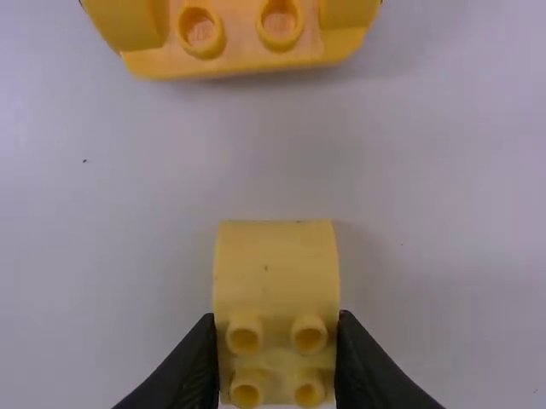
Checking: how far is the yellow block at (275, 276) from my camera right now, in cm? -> The distance from the camera to the yellow block at (275, 276) is 8.1 cm.
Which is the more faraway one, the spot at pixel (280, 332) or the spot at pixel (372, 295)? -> Comparing how far the spot at pixel (280, 332) and the spot at pixel (372, 295) are from the camera, the farther is the spot at pixel (372, 295).
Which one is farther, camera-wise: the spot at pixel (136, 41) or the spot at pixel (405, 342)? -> Between the spot at pixel (136, 41) and the spot at pixel (405, 342), the one lying at greater depth is the spot at pixel (405, 342).
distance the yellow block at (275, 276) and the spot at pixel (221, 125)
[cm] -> A string stretched from the yellow block at (275, 276) to the spot at pixel (221, 125) would measure 4.2 cm.
